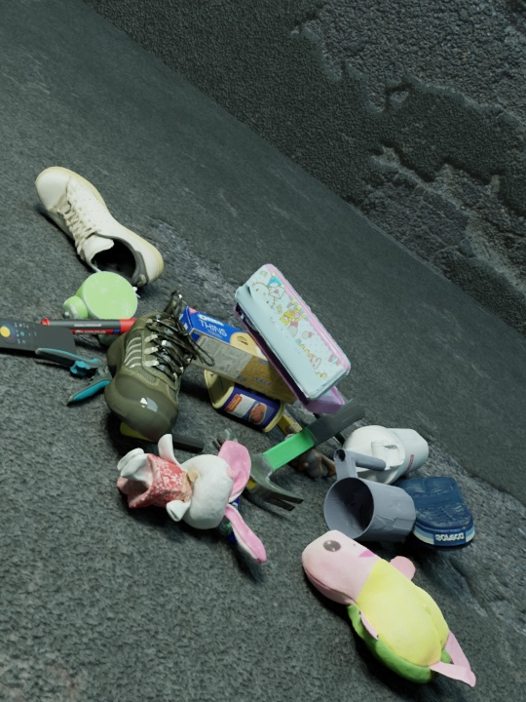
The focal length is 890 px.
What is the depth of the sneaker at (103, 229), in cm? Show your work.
Edge pixels: (38, 173), (149, 283)
Physical size across the view ≈ 24.0 cm
Size in pixels = √((149 − 38)² + (283 − 173)²) = 156 px
Distance = focal length × physical size ÷ size in pixels = 890 × 24.0 ÷ 156 = 136.9 cm
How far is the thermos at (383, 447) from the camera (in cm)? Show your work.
Edge pixels: (343, 448), (429, 448)
Physical size across the view ≈ 13.5 cm
Size in pixels = 429 − 343 = 86 px
Distance = focal length × physical size ÷ size in pixels = 890 × 13.5 ÷ 86 = 139.7 cm
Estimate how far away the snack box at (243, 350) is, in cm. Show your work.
Edge pixels: (184, 309), (295, 400)
Physical size across the view ≈ 19.9 cm
Size in pixels = √((295 − 184)² + (400 − 309)²) = 144 px
Distance = focal length × physical size ÷ size in pixels = 890 × 19.9 ÷ 144 = 123.0 cm
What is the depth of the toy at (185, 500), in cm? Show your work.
Edge pixels: (116, 483), (264, 547)
Physical size across the view ≈ 17.9 cm
Size in pixels = √((264 − 116)² + (547 − 483)²) = 161 px
Distance = focal length × physical size ÷ size in pixels = 890 × 17.9 ÷ 161 = 99.0 cm
